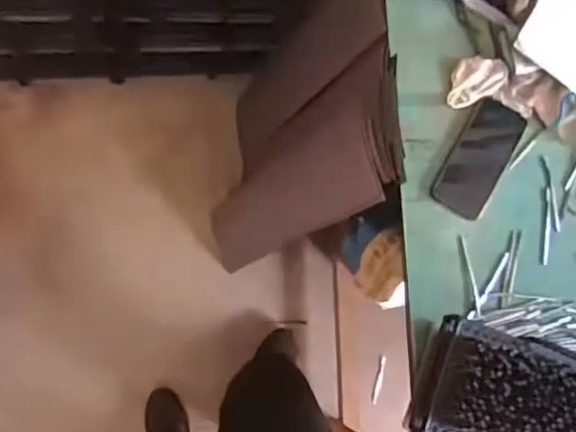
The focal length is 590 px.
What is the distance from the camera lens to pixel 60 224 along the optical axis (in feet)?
4.29

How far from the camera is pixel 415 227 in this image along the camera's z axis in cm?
79.5

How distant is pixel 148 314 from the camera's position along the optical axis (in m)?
1.29

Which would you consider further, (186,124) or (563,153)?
(186,124)

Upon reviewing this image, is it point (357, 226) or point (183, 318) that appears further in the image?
point (183, 318)

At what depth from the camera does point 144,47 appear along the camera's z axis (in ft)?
3.98

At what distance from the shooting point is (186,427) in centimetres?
121.8

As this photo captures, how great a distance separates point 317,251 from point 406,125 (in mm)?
564

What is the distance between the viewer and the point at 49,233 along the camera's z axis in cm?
130.1

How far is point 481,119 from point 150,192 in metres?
0.78

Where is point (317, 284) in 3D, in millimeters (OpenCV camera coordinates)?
(65, 162, 1349)

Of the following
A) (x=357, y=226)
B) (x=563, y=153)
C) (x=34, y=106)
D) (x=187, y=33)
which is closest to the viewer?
(x=563, y=153)

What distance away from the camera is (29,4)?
3.632ft

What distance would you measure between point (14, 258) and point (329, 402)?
2.539 ft

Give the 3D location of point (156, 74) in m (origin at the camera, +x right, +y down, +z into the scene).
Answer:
(-0.314, -0.328, 1.413)

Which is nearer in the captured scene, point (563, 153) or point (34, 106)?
point (563, 153)

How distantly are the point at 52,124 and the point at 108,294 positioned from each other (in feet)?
1.34

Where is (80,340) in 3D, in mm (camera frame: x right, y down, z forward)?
(-463, 279, 1271)

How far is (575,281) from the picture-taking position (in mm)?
815

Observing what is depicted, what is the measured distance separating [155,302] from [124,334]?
0.10 m

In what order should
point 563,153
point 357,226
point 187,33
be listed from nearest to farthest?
point 563,153, point 357,226, point 187,33

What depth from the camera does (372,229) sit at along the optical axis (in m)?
0.97

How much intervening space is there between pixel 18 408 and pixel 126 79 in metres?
0.79
